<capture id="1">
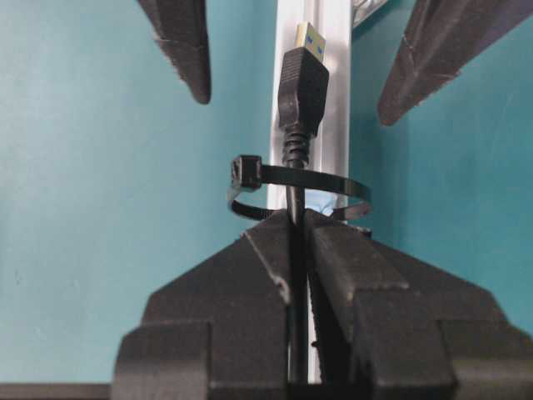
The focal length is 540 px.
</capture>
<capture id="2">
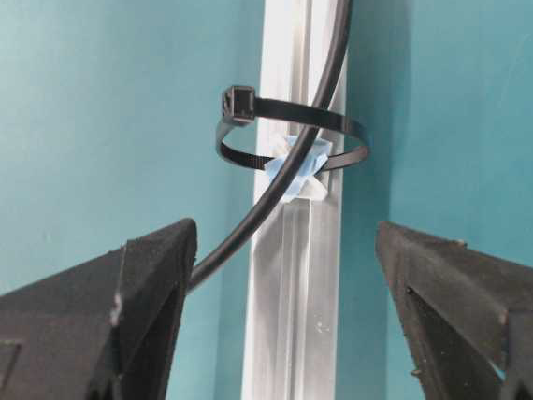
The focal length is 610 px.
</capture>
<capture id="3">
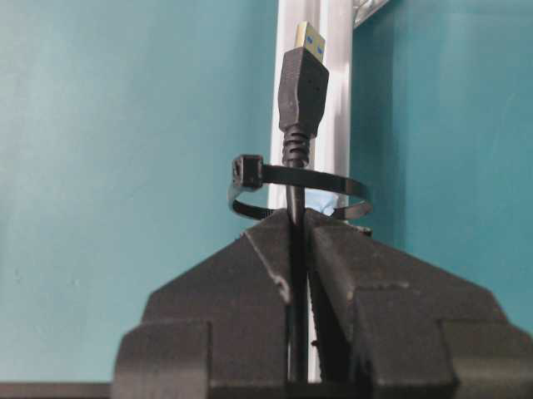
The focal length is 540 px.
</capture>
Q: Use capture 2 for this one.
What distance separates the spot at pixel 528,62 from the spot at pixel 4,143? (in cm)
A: 20.8 centimeters
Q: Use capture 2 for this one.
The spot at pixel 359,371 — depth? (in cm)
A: 22.0 centimeters
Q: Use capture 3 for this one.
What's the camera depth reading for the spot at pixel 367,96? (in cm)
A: 23.7 centimeters
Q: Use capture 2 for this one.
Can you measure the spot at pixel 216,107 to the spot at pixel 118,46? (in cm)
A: 4.8 centimeters
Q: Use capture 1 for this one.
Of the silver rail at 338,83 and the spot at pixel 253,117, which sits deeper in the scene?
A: the spot at pixel 253,117
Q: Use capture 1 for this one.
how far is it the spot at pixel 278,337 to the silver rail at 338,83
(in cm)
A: 15.0 centimeters
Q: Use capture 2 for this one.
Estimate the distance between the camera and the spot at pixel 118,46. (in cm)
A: 24.5 centimeters
